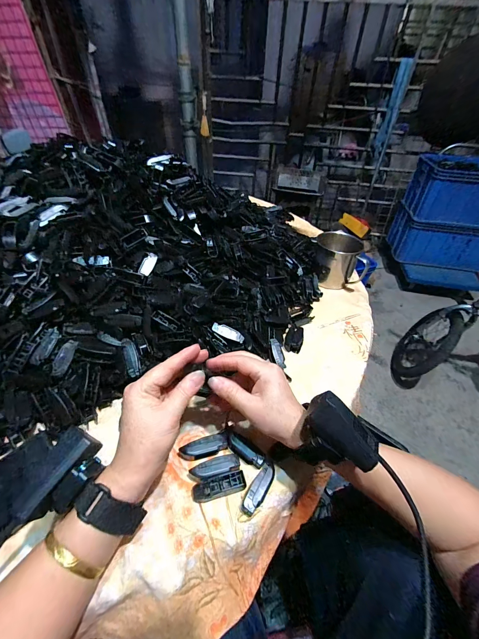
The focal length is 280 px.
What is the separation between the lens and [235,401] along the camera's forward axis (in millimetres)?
289

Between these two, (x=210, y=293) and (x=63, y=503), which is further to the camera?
(x=210, y=293)

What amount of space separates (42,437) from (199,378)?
0.206 metres

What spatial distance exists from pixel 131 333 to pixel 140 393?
15.3cm

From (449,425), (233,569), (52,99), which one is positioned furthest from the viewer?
(52,99)

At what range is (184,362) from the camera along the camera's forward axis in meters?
0.290

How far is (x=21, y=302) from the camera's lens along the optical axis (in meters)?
0.365

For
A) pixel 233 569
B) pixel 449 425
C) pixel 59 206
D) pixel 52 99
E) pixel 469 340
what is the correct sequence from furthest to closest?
pixel 52 99, pixel 469 340, pixel 449 425, pixel 59 206, pixel 233 569

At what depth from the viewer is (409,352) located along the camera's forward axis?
148.3 cm

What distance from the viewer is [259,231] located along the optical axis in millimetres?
578

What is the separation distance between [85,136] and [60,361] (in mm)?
2634

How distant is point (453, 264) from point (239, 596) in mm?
2435

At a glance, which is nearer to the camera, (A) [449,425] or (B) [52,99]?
(A) [449,425]

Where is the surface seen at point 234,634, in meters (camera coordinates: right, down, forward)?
(-0.006, 0.334, 0.298)

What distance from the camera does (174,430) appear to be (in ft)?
0.854

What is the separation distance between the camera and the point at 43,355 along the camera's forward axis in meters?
0.356

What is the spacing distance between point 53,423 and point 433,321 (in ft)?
5.005

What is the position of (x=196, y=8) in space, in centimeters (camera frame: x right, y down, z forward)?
(-25.9, -187.1, 169.5)

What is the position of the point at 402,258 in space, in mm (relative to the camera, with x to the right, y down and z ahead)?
(1249, -470, 2159)

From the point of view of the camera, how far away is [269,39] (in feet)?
6.388

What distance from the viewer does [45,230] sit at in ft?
1.302

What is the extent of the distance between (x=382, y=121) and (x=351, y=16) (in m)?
0.659

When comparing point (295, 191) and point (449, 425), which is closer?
point (449, 425)
